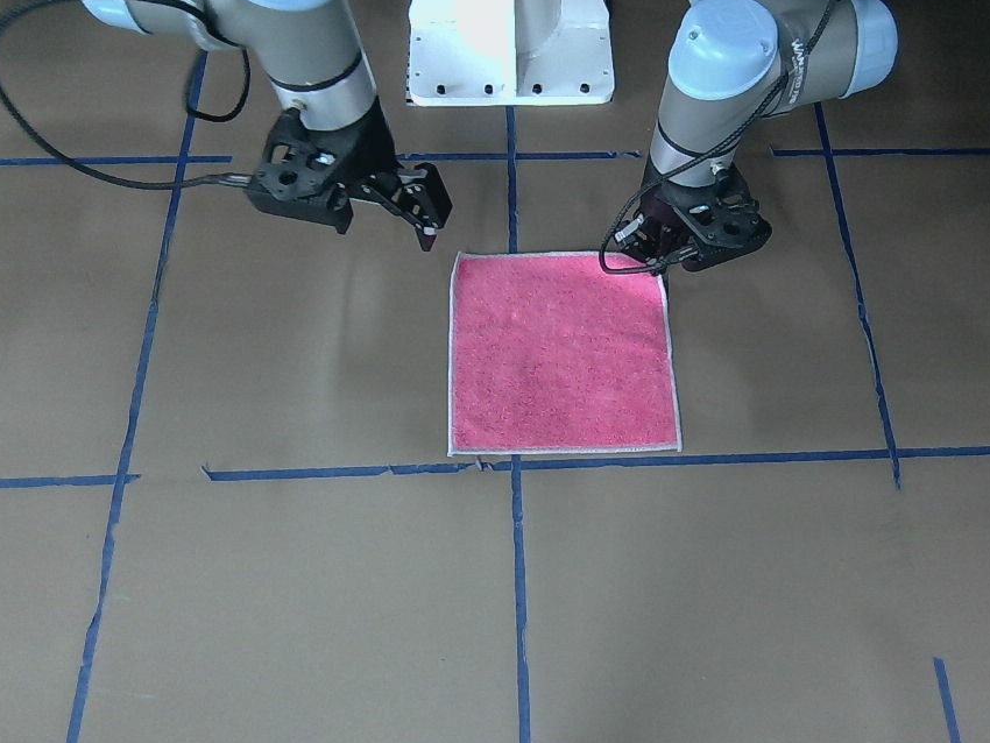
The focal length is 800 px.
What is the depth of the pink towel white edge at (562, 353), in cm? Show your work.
Physical span ~ 24.6 cm
Edge pixels: (451, 353), (673, 353)
Apparent span = 673 - 451 = 222 px
Distance = focal length * physical span / apparent span = 800 * 24.6 / 222 = 88.6 cm
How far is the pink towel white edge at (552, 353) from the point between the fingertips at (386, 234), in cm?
21.8
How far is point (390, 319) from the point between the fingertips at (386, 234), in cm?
11.9
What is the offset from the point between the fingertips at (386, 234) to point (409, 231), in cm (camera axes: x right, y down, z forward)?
-0.6, -2.9, 14.6
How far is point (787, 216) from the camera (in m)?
0.979
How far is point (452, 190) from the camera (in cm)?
97.4
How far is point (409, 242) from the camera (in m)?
0.941
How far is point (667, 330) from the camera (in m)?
0.908
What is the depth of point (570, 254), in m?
0.929
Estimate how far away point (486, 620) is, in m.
0.773
